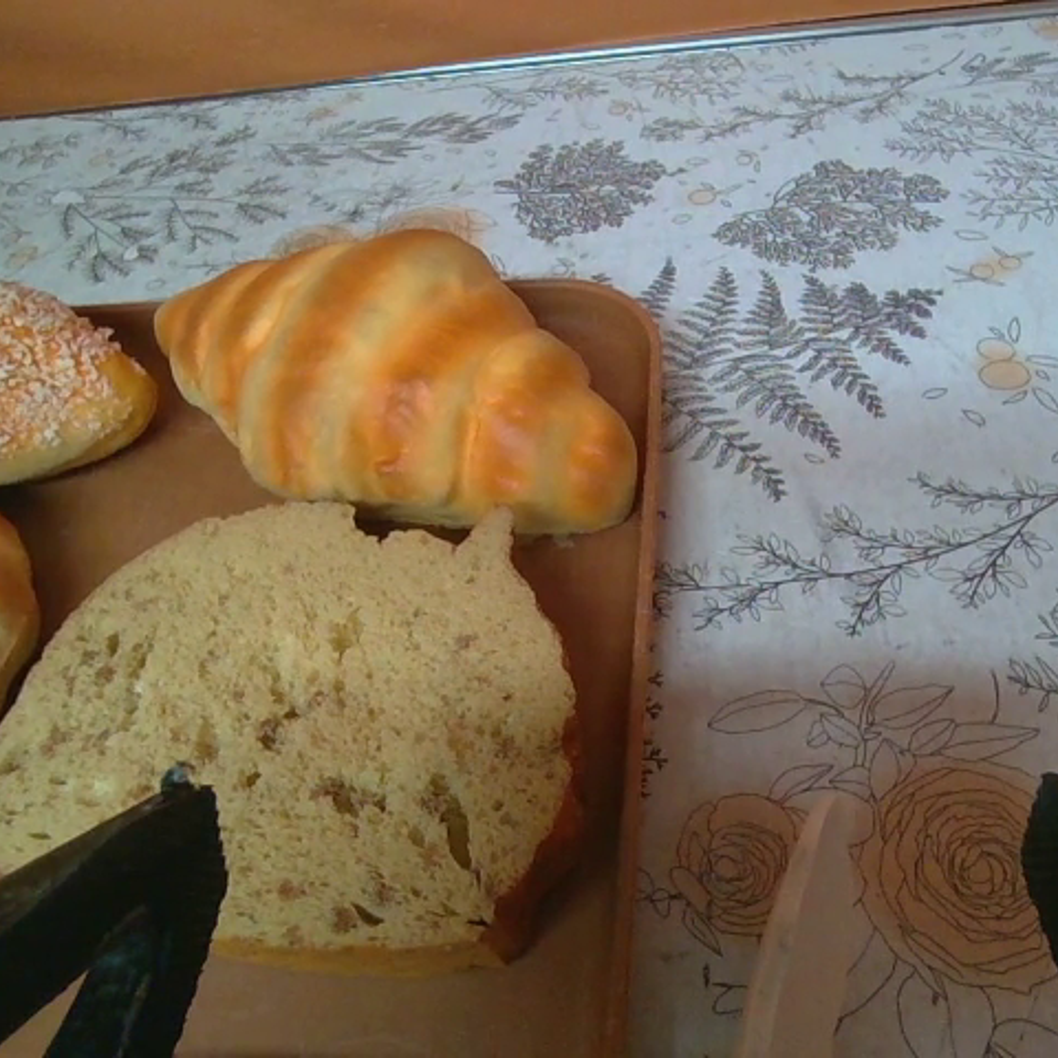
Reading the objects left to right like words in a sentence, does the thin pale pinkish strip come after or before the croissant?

after

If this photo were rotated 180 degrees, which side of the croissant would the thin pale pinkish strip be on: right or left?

left

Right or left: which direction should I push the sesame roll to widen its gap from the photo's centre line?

left

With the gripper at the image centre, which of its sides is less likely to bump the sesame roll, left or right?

right

